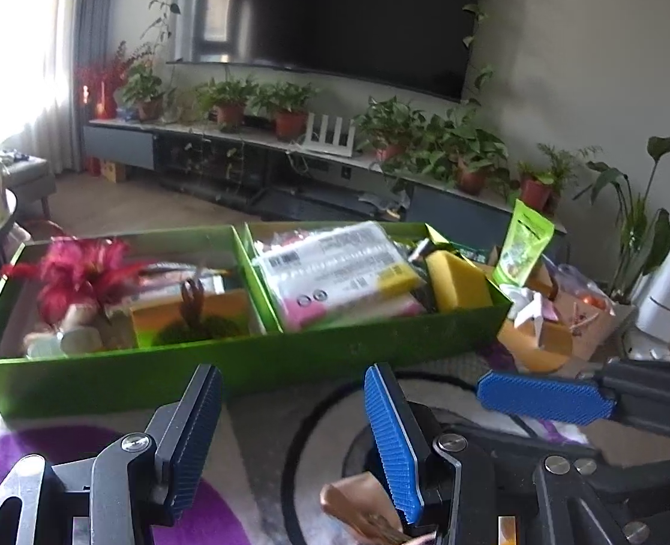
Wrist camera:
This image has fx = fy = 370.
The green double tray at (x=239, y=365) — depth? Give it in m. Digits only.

0.29

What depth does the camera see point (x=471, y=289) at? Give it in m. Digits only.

0.40

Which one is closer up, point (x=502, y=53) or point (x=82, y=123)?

point (x=502, y=53)

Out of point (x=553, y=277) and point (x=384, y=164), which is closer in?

point (x=553, y=277)

